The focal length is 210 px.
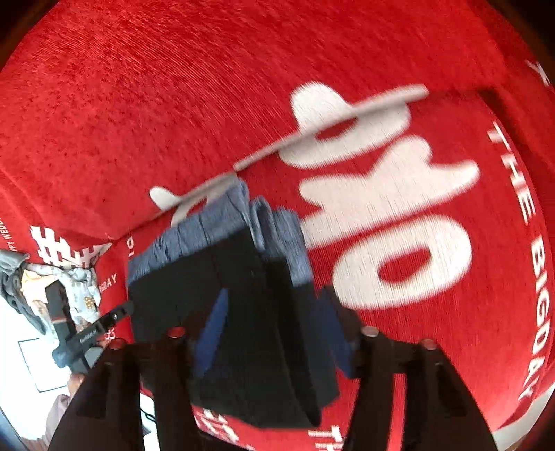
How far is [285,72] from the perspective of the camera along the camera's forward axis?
12.2cm

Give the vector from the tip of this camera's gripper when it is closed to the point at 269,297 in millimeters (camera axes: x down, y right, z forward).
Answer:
(1, -4, 6)

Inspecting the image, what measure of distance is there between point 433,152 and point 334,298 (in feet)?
0.496

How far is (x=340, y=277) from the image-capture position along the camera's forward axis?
0.552ft

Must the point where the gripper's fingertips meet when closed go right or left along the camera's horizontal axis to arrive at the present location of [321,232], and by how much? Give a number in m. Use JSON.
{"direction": "right", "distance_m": 0.039}

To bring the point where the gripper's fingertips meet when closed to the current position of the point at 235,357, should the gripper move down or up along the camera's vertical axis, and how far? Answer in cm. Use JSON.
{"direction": "down", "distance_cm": 5.2}

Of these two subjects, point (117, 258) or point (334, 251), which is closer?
point (334, 251)

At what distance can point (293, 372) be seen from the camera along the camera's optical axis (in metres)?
0.120

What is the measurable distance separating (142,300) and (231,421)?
22.6 centimetres

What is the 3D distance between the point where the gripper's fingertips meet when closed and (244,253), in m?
0.038

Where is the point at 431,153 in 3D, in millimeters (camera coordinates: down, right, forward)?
(-72, 133, 136)

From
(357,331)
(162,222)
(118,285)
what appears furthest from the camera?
(118,285)

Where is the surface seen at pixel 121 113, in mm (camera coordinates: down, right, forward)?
(-114, -139, 136)

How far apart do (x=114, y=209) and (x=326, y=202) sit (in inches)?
11.81

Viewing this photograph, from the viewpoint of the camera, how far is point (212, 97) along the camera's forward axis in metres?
0.139

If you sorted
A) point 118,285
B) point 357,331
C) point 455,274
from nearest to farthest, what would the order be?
point 357,331
point 455,274
point 118,285

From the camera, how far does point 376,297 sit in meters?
0.152

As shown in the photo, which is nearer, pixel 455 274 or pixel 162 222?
pixel 455 274

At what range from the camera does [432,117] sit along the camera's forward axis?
13.4 centimetres

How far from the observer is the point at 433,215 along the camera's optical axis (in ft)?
0.440

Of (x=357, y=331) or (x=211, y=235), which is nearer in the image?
(x=357, y=331)

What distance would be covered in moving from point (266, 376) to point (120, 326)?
1.866 feet

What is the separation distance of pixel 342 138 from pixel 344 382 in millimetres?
229

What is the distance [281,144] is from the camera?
0.575 ft

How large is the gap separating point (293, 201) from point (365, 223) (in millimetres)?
68

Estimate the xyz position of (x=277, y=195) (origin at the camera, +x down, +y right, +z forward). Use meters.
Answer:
(-0.042, 0.004, 0.206)

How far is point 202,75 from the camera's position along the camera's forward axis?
0.121m
